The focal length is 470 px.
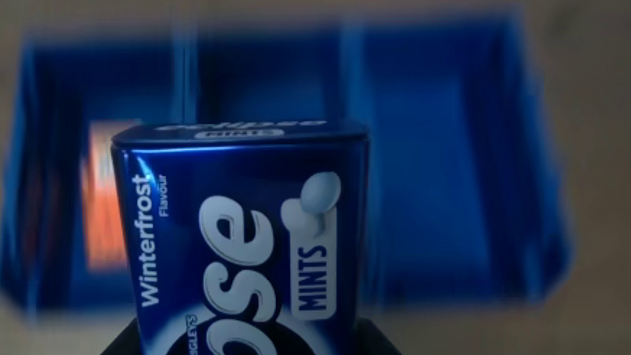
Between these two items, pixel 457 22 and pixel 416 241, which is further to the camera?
pixel 416 241

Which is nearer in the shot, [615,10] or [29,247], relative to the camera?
[29,247]

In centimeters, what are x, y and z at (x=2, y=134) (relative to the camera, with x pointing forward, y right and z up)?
(33.3, -23.7, 3.2)

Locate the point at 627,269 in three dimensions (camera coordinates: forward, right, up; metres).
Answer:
(0.343, 0.210, -0.062)

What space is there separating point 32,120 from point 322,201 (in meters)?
0.258

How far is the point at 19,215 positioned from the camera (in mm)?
247

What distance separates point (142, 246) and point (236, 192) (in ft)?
0.054

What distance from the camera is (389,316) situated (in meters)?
0.321

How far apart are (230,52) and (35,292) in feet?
0.609

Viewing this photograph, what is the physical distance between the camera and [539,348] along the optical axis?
0.322 metres

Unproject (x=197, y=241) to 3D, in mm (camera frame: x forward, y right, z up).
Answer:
(68, -17, -9)

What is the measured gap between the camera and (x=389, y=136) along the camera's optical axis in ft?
1.150

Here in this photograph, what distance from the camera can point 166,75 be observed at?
292mm

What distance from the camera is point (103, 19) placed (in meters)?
0.367

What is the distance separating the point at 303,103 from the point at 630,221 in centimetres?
24.2

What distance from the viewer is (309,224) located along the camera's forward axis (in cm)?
6.9

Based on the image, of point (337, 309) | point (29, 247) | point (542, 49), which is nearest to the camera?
point (337, 309)

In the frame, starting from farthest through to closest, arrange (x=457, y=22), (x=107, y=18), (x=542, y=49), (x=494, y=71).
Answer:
1. (x=542, y=49)
2. (x=107, y=18)
3. (x=494, y=71)
4. (x=457, y=22)

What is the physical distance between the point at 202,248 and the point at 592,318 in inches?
13.35

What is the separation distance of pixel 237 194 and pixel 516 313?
31.0 cm

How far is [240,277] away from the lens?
69 mm

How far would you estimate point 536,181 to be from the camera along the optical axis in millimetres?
272

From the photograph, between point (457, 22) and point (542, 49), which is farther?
point (542, 49)
